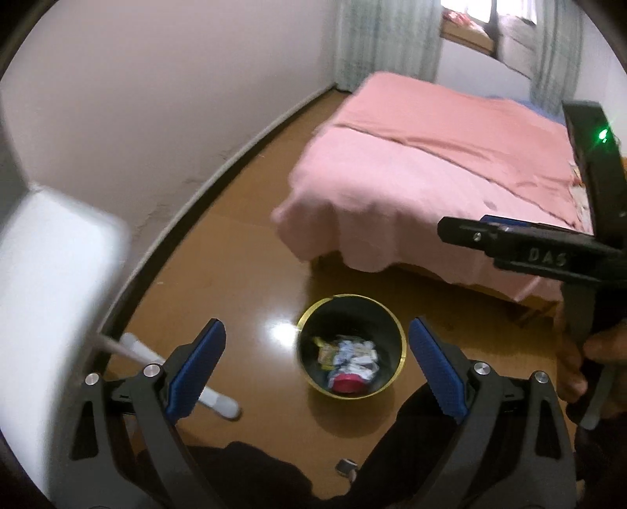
Say which is more distant from the camera: the dark baseboard at pixel (196,204) or the pink blanket at pixel (431,176). The dark baseboard.
Depth to point (314,77), please. Don't use digits. One hundred seventy-six centimetres.
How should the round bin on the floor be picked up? Grip it by the rim and keep it upright so the rubbish inside doesn't spill out.
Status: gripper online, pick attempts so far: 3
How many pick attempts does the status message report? The status message reports 3 pick attempts so far.
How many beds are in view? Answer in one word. One
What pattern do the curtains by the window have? The curtains have a pale checked or plaid pattern.
